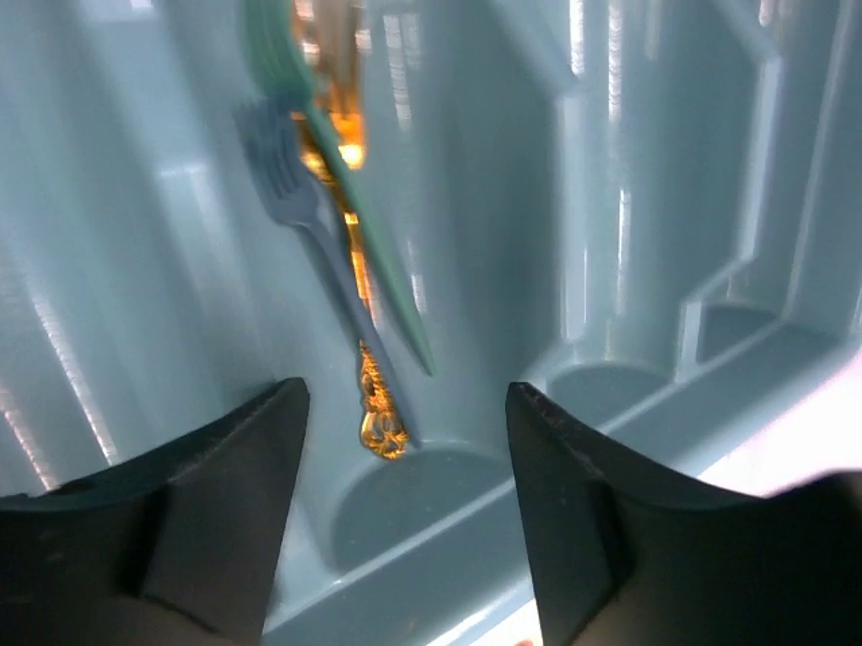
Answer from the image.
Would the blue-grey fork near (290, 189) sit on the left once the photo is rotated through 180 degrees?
no

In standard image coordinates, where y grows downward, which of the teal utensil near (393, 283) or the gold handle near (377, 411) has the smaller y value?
the teal utensil

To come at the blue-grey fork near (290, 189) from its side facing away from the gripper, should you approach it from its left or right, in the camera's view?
left

